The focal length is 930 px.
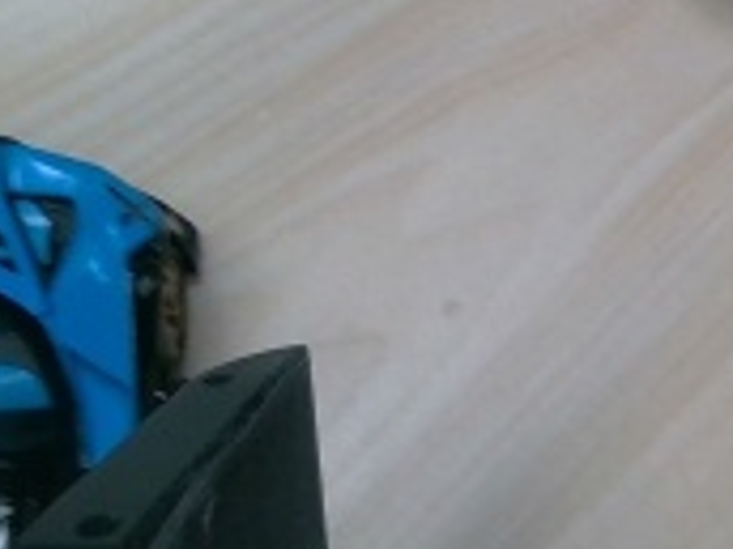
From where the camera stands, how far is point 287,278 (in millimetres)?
179

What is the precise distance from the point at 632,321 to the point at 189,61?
103 mm

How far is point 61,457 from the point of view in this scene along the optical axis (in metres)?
0.139

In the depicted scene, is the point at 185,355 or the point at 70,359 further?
the point at 185,355

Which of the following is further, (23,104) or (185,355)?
(23,104)

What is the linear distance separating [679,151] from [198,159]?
0.098 metres

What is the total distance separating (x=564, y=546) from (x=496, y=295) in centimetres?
4.9

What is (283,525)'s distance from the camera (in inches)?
3.44

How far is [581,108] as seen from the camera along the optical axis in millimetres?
196

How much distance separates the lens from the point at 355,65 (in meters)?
0.201

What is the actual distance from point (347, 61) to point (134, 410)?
92 mm

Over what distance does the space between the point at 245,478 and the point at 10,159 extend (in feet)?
0.326

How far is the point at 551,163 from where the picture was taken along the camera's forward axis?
0.190 metres

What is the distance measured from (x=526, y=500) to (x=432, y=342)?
0.112 feet

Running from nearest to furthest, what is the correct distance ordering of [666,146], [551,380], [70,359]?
[70,359] < [551,380] < [666,146]

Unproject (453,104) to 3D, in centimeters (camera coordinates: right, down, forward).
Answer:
(1.9, -3.6, 19.7)

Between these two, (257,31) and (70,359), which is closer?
(70,359)

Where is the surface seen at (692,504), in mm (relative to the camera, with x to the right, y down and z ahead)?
(58, 41, 157)

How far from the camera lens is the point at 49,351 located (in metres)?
0.146

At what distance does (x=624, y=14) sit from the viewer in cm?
20.9

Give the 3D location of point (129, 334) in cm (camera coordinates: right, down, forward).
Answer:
(-3.4, 0.9, 14.9)

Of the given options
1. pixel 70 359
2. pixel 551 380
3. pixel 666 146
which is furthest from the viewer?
pixel 666 146

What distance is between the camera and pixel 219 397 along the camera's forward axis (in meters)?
0.087
